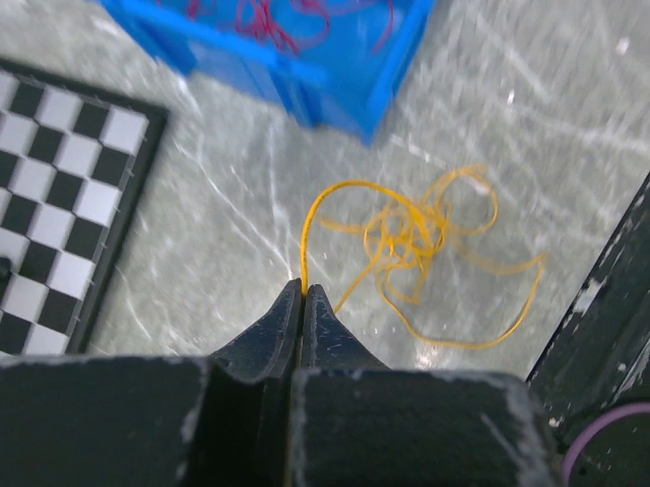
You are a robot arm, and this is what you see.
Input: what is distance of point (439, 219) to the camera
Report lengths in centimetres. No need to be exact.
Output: 35 centimetres
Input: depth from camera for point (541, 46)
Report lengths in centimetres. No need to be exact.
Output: 36 centimetres
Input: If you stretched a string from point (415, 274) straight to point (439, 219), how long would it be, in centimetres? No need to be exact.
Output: 5 centimetres
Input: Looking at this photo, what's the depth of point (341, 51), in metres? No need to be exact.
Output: 0.37 metres
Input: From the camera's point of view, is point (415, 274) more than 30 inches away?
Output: No
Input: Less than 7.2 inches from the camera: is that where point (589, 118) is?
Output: No
